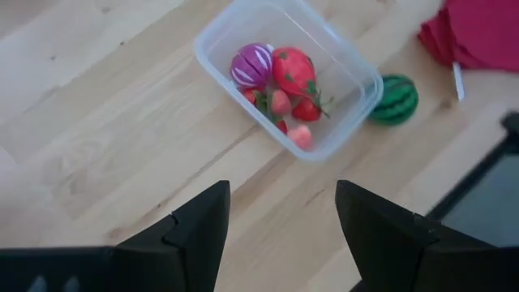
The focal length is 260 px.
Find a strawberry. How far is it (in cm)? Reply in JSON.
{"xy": [280, 104], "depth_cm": 31.0}
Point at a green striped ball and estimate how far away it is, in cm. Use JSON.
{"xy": [395, 109], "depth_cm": 29.4}
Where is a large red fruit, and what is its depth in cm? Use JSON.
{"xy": [293, 65], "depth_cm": 29.5}
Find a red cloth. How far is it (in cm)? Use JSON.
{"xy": [469, 36], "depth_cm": 33.5}
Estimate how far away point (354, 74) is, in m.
0.279
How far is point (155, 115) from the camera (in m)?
0.324
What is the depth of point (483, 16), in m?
0.353
